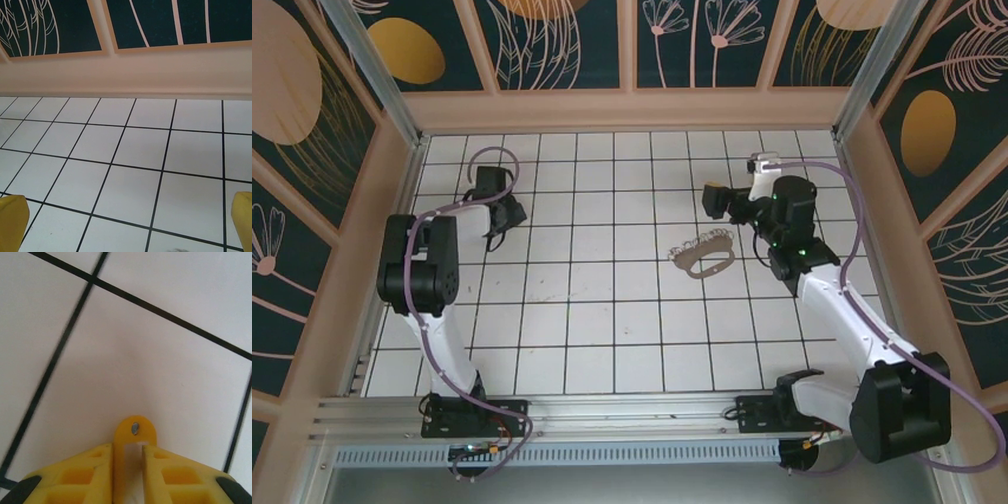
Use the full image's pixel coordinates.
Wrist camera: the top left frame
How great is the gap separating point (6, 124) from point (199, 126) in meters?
0.503

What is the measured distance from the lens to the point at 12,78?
67.9 centimetres

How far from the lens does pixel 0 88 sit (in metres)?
0.736

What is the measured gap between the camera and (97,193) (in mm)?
363

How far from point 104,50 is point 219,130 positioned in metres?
0.320

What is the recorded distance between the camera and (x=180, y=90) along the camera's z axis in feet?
1.706

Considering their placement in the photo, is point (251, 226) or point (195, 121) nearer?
point (251, 226)

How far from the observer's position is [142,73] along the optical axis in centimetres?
52.2

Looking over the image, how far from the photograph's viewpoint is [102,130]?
18.52 inches

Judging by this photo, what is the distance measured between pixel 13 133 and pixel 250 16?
1.914 ft

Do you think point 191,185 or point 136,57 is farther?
point 136,57

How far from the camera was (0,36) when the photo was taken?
56.6 cm

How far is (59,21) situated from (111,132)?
0.943ft

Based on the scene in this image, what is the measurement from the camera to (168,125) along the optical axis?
1.442 ft

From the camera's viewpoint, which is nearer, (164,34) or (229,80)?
(164,34)

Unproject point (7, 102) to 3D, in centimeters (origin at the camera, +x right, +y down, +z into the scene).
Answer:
(-37.8, -7.6, 65.6)

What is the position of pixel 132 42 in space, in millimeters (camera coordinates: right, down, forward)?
(14, -190, 471)
